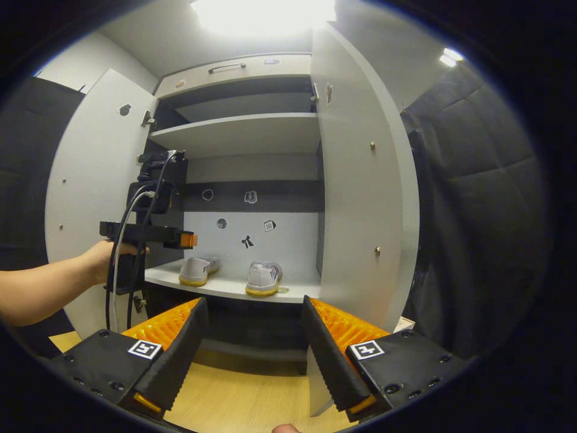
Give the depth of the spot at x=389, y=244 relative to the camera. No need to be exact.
about 5 inches
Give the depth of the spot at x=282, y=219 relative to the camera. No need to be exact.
about 25 inches
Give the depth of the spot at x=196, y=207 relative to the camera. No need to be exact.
about 26 inches
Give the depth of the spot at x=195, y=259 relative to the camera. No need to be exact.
about 16 inches
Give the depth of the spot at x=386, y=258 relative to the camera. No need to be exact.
about 5 inches
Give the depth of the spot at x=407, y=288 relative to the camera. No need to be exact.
about 4 inches
